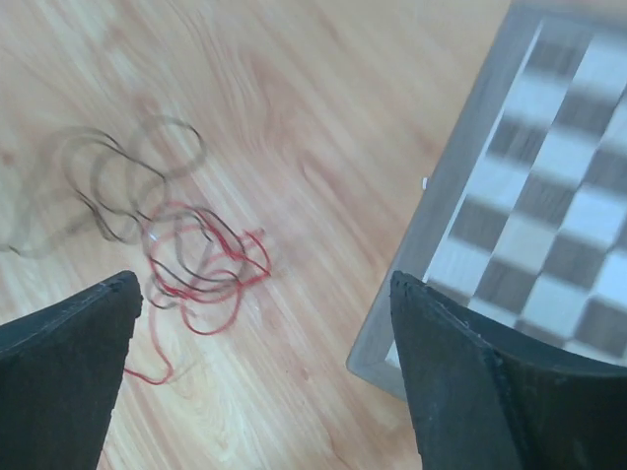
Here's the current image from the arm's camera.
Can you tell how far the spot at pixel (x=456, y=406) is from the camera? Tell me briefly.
Somewhere near 9.5 cm.

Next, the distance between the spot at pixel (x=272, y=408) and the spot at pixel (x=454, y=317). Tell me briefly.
Straight line: 26.7 cm.

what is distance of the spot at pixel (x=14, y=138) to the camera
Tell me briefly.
41.7 cm.

